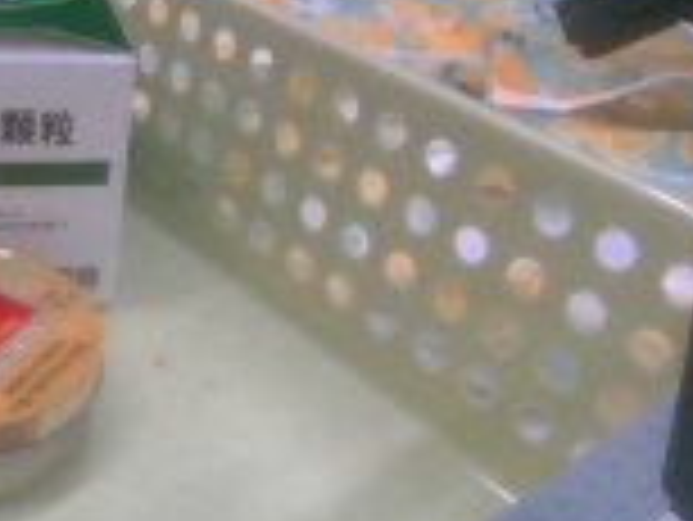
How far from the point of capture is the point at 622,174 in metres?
0.218

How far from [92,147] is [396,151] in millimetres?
74

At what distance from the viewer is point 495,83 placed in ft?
1.608

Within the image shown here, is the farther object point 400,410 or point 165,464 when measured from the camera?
point 400,410

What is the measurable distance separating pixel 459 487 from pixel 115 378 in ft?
0.290

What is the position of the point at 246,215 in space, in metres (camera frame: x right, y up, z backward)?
(-0.030, 0.013, -0.285)

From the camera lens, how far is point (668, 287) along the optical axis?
0.707ft

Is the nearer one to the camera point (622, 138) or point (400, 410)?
point (400, 410)

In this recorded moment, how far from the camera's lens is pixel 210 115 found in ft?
0.934

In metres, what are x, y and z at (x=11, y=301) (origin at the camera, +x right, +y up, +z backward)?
(-0.079, -0.010, -0.223)

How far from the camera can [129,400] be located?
241 millimetres

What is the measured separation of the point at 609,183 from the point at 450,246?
0.040 m

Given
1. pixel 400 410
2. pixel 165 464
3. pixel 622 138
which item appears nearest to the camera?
pixel 165 464

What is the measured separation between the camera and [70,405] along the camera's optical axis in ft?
0.678

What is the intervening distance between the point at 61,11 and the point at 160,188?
0.080 m

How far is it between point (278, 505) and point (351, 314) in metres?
0.061

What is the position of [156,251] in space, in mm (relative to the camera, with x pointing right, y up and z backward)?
(-59, 3, -299)

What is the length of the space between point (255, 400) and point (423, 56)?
0.294 meters

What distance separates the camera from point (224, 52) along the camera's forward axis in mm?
279

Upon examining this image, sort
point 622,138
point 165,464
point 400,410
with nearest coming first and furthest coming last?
point 165,464, point 400,410, point 622,138

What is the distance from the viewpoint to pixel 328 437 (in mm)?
251

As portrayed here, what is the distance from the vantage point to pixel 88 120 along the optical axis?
0.769 ft
